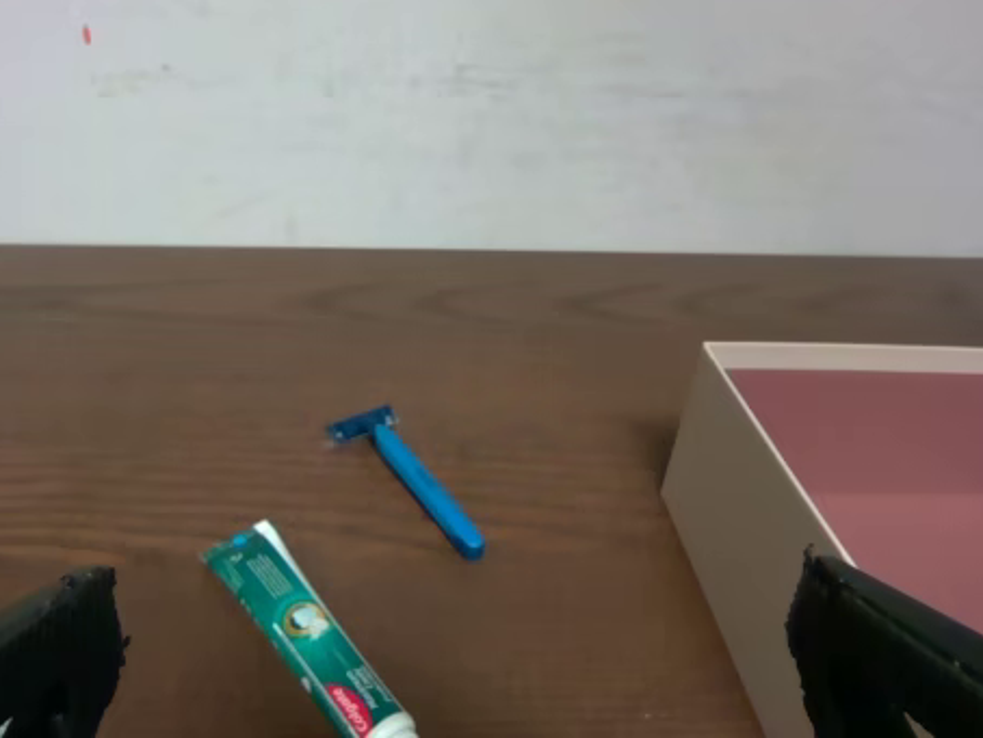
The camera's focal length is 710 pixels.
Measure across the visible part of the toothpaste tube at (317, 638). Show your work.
Actual size ≈ 2.2 cm
Edges: (287, 663), (336, 624)
Apparent size = √((336 − 287)² + (663 − 624)²) = 63 px
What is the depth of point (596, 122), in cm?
57.5
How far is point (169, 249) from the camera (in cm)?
59.5
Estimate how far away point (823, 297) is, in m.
0.58
